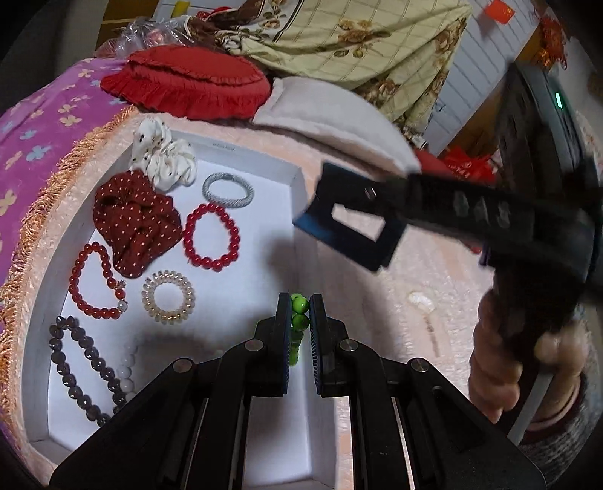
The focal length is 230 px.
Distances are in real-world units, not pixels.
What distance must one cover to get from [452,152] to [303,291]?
1498 millimetres

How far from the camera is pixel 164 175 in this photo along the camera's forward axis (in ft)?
0.63

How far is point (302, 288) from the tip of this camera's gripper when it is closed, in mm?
83

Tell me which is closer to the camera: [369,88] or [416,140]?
[369,88]

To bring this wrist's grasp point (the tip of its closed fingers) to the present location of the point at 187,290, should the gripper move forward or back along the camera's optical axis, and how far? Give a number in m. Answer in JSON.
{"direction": "forward", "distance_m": 0.032}

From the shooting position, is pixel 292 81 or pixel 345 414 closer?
pixel 345 414

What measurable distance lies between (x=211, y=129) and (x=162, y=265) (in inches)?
9.97

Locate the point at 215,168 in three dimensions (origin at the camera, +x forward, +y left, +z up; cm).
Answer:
(26.2, 10.2, 9.6)

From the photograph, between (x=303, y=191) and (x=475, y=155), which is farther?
(x=475, y=155)

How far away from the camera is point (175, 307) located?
15.0cm

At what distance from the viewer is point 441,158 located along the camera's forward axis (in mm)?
1211

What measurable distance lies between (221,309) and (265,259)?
0.221ft

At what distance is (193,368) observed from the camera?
0.211ft

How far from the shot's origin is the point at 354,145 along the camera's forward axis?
414 mm

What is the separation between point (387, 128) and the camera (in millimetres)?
444

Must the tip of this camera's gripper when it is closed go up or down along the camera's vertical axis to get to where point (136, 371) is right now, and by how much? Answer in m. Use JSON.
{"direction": "down", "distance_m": 0.049}

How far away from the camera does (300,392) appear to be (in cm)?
15.6

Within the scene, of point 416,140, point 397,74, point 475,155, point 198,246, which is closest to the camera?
point 198,246

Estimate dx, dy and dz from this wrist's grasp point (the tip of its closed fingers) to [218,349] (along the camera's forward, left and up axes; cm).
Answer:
(1.8, 5.8, -3.9)

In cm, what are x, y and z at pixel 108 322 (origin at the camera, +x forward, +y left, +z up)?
(11.7, 13.5, -5.4)

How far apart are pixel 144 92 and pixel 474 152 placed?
1.67 meters

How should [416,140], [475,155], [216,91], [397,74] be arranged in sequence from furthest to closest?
[475,155] > [416,140] > [397,74] > [216,91]

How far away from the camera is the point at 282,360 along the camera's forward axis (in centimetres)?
7.5

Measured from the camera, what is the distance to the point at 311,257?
0.22 m

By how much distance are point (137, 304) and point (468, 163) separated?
1.57 m

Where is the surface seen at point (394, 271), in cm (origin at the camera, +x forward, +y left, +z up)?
(30.9, -13.7, -3.6)

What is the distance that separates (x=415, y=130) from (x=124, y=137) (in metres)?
1.21
